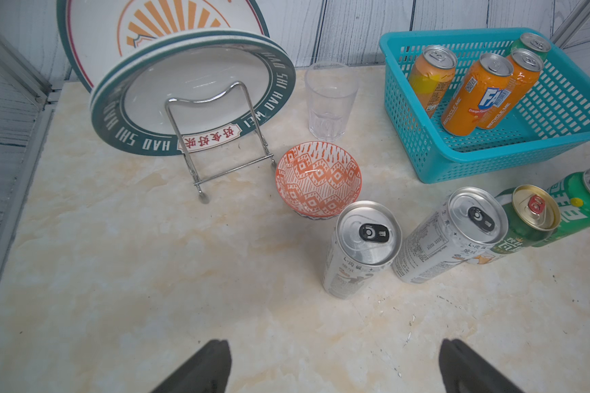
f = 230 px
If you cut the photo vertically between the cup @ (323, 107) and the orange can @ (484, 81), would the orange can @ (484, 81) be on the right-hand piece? Yes
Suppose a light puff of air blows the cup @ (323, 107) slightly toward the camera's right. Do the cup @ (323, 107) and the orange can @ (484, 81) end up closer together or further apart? Closer together
